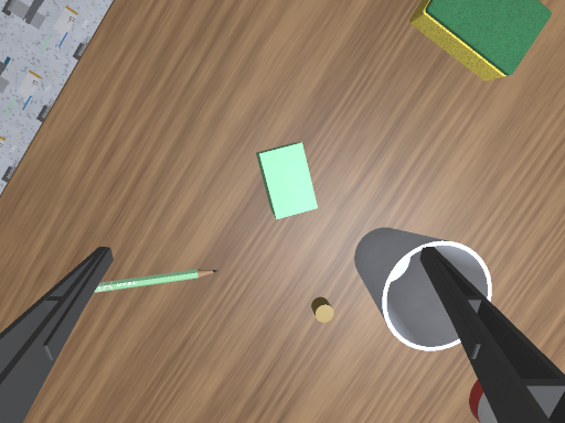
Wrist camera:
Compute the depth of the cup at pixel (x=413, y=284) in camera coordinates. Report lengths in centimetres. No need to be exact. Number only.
35
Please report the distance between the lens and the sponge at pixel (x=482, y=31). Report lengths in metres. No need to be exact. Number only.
0.31
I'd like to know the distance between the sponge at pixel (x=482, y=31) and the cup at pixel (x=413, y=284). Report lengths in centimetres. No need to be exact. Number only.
21
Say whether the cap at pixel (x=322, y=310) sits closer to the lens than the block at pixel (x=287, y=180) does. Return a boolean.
false
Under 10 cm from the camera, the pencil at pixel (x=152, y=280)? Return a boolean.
false
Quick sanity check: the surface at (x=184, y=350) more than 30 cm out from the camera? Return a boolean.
true
